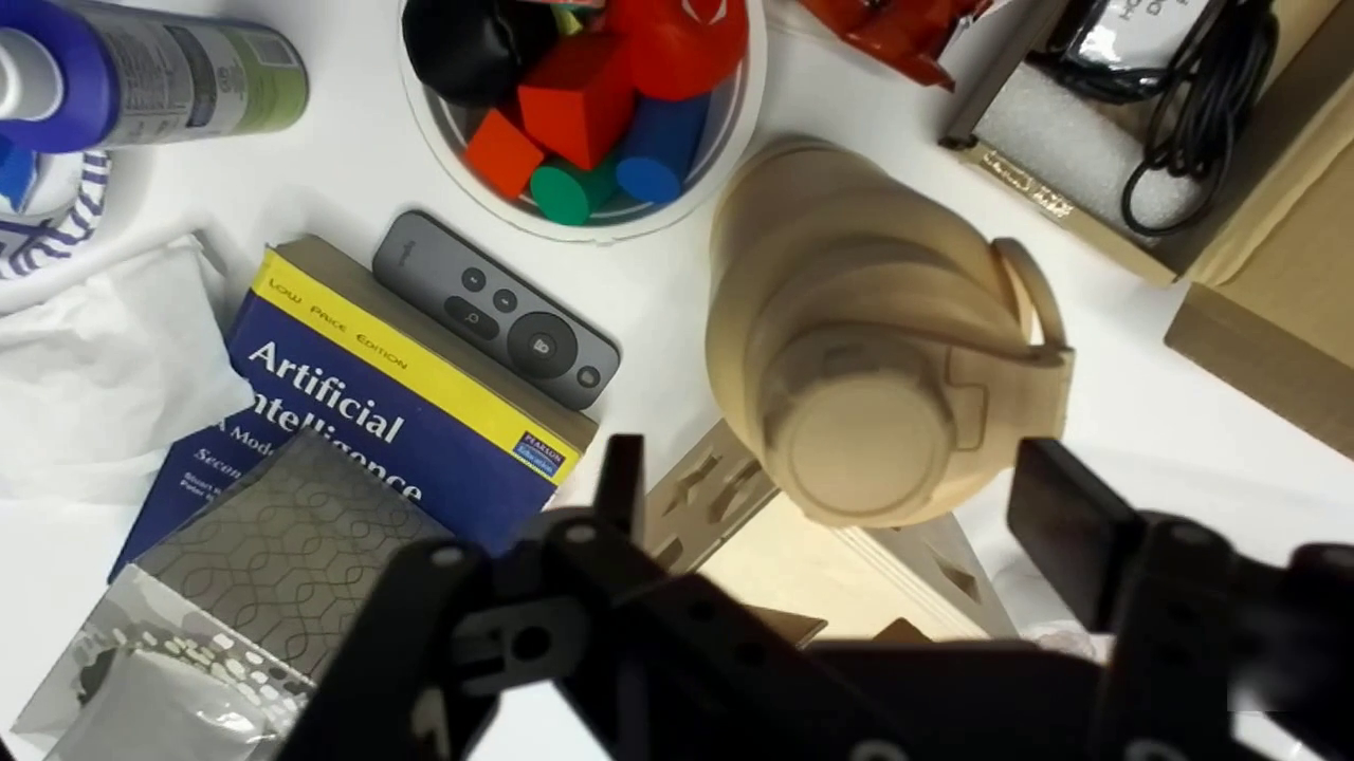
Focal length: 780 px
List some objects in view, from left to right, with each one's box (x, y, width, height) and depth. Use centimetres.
- white tissue: [0, 237, 253, 266]; 42.2 cm
- patterned gray box: [15, 432, 435, 313]; 31.7 cm
- blue book: [113, 238, 484, 337]; 39.6 cm
- gray remote control: [372, 211, 249, 199]; 41.4 cm
- white plastic bowl: [400, 0, 367, 243]; 33.5 cm
- red block: [464, 109, 82, 91]; 33.8 cm
- red block: [518, 34, 118, 137]; 30.2 cm
- beige water bottle: [707, 141, 366, 386]; 16.2 cm
- open cardboard box: [943, 0, 411, 457]; 34.3 cm
- black cable: [1027, 52, 143, 53]; 34.8 cm
- black cable: [1121, 0, 158, 238]; 32.8 cm

